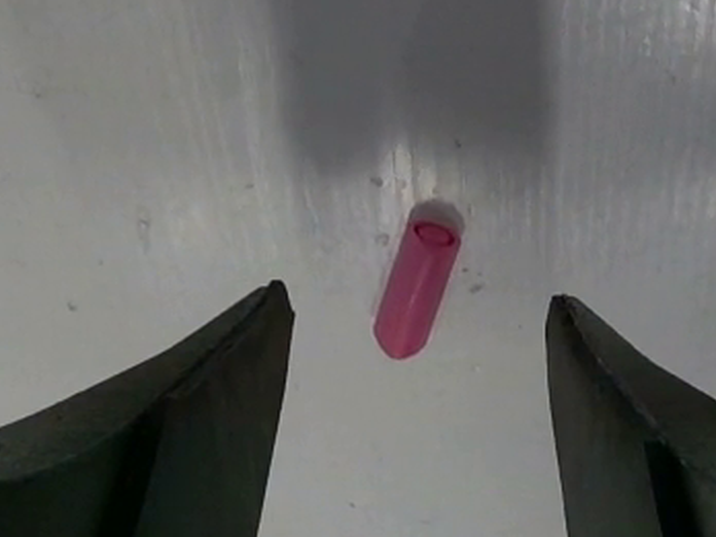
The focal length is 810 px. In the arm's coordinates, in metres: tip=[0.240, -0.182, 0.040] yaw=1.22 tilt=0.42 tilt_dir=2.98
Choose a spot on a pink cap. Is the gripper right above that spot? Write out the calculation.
Pink cap: at (426, 252)
Where the gripper would land: (434, 237)
Gap right in the image ≈ -0.001 m
Gap up in the image ≈ -0.003 m
Image right, in the arm's axes = (cos(yaw), sin(yaw)) = (cos(1.22), sin(1.22)) = (0.344, 0.939)
Image up, in the arm's axes = (-sin(yaw), cos(yaw)) = (-0.939, 0.344)
Move = gap right × image right + gap up × image up = -0.001 × (0.344, 0.939) + (-0.003) × (-0.939, 0.344) = (0.002, -0.002) m
Goal = tip + move = (0.240, -0.182) + (0.002, -0.002) = (0.242, -0.184) m
Distance to move = √(0.002² + (-0.002)²) = 0.003 m
Lined up (within 0.02 m)? 0.003 < 0.02, so yes
